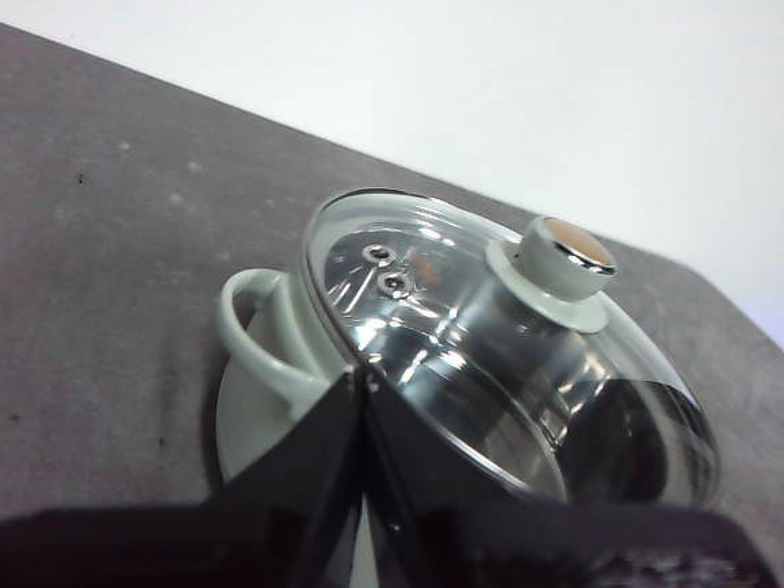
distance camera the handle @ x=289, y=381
Approximately 23.8cm.
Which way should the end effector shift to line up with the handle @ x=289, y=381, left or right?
Looks like left.
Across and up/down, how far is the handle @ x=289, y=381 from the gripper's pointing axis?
The gripper should go 2.8cm left and 5.4cm down.
